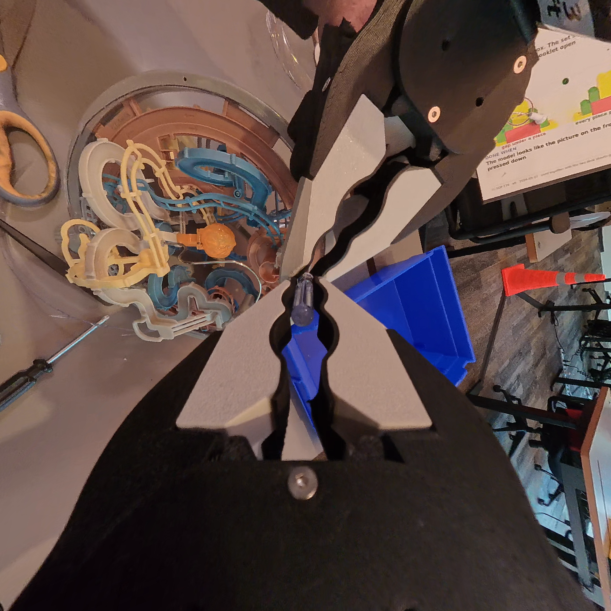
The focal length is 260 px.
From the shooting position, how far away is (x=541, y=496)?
3001mm

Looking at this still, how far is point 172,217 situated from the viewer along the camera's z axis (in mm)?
180

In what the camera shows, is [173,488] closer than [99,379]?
Yes

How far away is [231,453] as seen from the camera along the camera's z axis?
57 millimetres

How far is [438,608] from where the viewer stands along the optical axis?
1.43 inches

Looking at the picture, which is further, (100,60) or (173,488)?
(100,60)

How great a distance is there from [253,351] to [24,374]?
24.4cm

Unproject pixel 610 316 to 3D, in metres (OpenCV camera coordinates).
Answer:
(4.900, 0.181, 4.118)

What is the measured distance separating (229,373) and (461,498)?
0.202 ft

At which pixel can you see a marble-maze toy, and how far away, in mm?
[158,211], 166 mm

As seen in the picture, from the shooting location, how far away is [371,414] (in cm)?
6.6

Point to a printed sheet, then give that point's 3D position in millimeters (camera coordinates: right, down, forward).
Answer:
(545,132), at (281, -202, 300)

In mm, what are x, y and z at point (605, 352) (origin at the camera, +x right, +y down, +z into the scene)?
(5039, 793, 4302)

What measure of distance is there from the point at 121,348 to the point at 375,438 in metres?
0.274

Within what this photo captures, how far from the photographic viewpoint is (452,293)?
421mm

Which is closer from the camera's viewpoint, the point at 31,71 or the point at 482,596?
the point at 482,596

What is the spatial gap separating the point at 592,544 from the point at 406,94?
2659 millimetres

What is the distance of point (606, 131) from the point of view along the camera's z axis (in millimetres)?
289

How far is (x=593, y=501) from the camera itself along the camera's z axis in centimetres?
135.0
